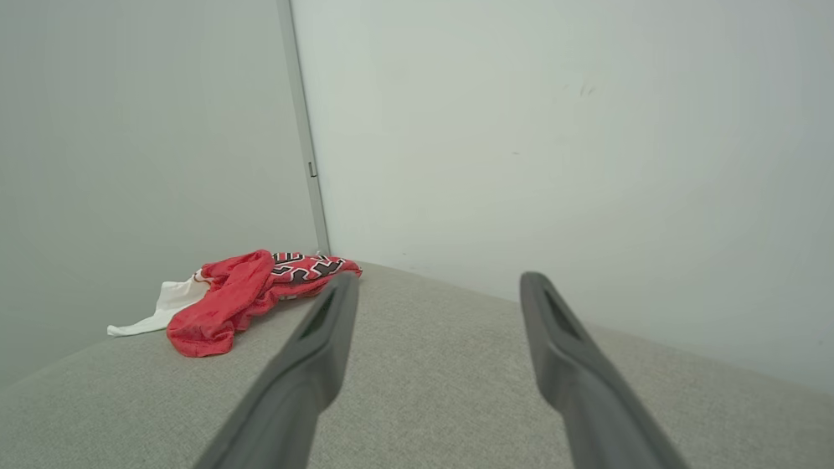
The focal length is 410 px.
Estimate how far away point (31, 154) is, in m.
0.606
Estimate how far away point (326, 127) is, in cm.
93.1
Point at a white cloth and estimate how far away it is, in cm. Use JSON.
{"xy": [180, 293], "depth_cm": 55.5}
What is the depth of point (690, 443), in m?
0.285
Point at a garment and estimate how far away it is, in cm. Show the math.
Pixel: (254, 279)
Edges: (167, 336), (307, 255)
Apparent size = √((307 - 167)² + (336 - 255)²) = 162 px
Real size ≈ 18.6 cm
Depth = focal length · real size / apparent size = 410 · 18.6 / 162 = 47.1 cm
